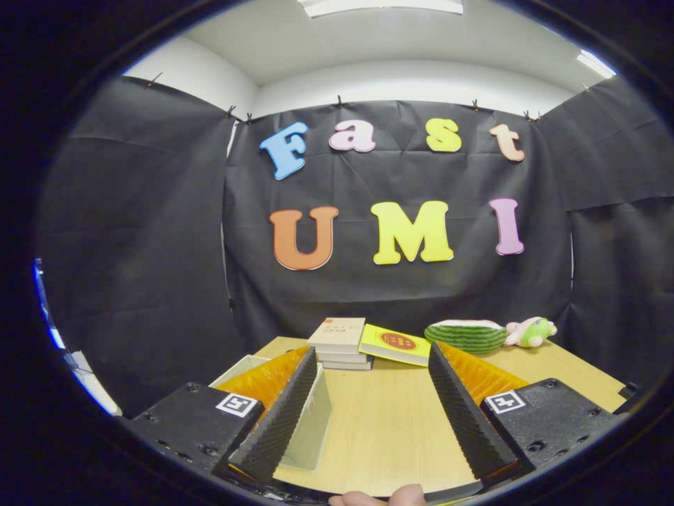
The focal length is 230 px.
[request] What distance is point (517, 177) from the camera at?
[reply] 77.6 centimeters
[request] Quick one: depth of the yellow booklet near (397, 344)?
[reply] 65.0 centimeters
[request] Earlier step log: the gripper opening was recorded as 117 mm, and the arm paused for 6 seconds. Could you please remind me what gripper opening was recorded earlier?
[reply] The recorded gripper opening was 117 mm.
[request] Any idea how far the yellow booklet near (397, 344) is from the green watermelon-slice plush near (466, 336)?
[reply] 23.8 centimeters
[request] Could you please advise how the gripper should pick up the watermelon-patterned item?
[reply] Grasp it gently around the middle.
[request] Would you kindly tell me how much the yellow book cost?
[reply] I'm sorry, but the photo can't tell me what the book cost.
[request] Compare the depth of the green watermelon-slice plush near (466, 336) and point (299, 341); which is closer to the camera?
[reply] the green watermelon-slice plush near (466, 336)
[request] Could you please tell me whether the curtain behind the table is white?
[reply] No, it's black.
